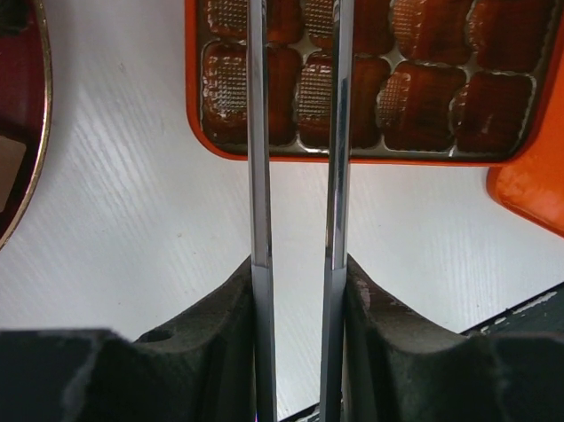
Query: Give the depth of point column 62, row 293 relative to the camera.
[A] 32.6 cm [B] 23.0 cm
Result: B
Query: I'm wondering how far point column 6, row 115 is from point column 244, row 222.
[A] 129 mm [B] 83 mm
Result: A
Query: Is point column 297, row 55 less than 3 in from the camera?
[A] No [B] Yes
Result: A
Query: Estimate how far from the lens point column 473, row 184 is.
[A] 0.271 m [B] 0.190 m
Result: A
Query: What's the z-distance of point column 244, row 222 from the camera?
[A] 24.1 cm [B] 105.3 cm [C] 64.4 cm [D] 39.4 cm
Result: A
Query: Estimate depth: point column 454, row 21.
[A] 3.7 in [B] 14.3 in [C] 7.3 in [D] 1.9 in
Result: C
